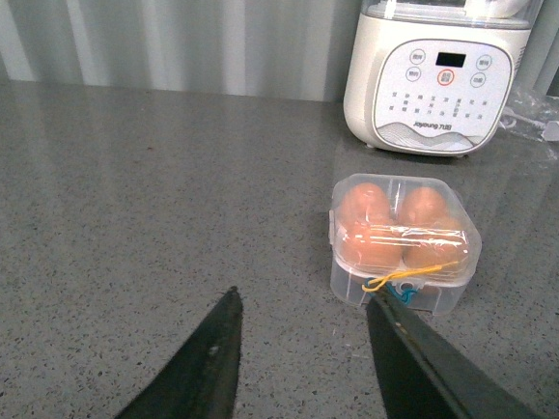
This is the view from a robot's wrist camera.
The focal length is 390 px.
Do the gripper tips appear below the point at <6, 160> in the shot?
Yes.
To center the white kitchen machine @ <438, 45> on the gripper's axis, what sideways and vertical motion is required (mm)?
Move the gripper 189 mm right and 23 mm up.
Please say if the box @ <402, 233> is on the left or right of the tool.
Right, judging by the image.
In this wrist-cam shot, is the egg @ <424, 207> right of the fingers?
yes
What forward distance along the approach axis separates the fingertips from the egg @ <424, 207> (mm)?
Looks like 188 mm.
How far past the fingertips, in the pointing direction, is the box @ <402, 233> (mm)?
Estimated 153 mm.
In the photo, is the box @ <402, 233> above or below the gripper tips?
The box @ <402, 233> appears above the gripper tips in the photo.
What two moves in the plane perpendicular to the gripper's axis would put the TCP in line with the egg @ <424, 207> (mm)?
To center the egg @ <424, 207> on the tool axis, the gripper moves 114 mm right and 72 mm down.
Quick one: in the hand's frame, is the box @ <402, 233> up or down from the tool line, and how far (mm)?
The TCP, moving up or down in gripper coordinates to center on the box @ <402, 233>, needs to go 74 mm down.
